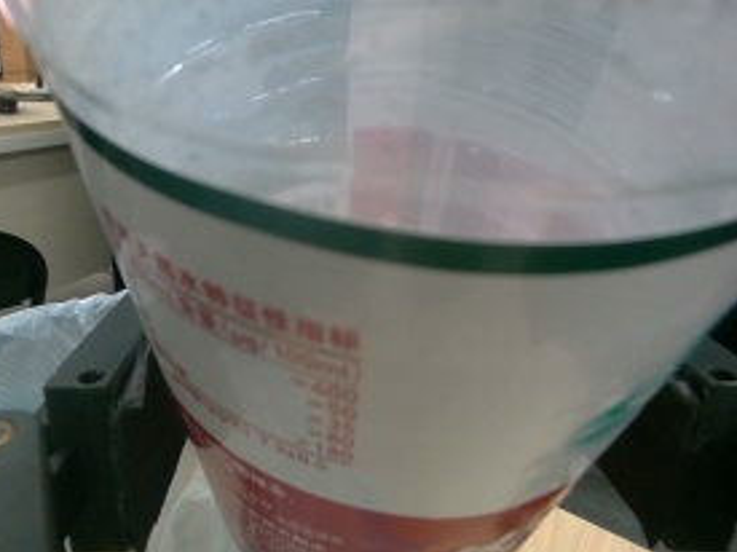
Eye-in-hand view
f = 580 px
What's the camera depth reading for the surface at [100, 255] in cm? Leave out the unit.
178.1
What's the camera depth reading for the surface at [65, 156] in cm? Leave out the unit.
157.5
What's the camera depth reading for the surface at [25, 135] in cm? Leave out the unit.
143.5
What's the camera depth reading for the surface at [9, 392] in cm? Leave out the unit.
26.7
